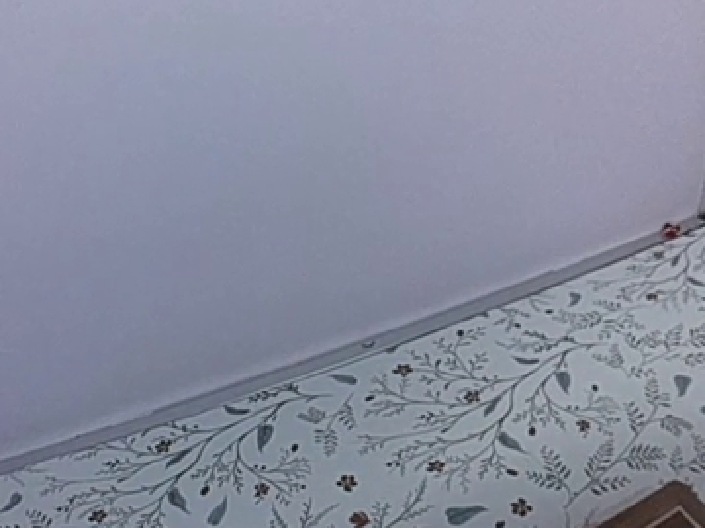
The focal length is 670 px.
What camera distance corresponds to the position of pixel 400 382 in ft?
2.054

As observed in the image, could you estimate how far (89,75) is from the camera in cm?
47.1

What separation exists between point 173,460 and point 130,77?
330 millimetres

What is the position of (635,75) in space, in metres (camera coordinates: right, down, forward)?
(0.327, -0.217, 0.704)

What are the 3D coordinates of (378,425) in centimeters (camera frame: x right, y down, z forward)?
(2.4, 14.3, 58.0)

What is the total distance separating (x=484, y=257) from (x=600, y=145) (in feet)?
0.625

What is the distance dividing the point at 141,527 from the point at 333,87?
1.329 feet

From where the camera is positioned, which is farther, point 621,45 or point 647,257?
point 647,257

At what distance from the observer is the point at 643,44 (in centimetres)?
68.9

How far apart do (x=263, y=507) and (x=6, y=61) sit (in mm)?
402

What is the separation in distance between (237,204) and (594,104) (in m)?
0.408

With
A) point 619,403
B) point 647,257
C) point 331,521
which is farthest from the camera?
point 647,257

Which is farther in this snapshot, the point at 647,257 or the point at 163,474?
the point at 647,257

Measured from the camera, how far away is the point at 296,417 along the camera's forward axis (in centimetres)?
59.7

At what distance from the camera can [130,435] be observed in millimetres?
591

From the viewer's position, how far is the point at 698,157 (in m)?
0.821

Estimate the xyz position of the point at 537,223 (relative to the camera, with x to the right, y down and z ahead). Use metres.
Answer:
(0.211, -0.046, 0.741)

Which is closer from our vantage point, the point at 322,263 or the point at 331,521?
the point at 331,521

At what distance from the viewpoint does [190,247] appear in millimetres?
575

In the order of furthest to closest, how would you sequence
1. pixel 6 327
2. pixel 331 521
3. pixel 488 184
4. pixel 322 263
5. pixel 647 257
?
1. pixel 647 257
2. pixel 488 184
3. pixel 322 263
4. pixel 6 327
5. pixel 331 521

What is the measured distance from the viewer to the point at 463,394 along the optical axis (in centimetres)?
60.3

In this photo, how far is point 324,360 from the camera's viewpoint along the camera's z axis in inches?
26.05

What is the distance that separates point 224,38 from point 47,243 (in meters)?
0.223
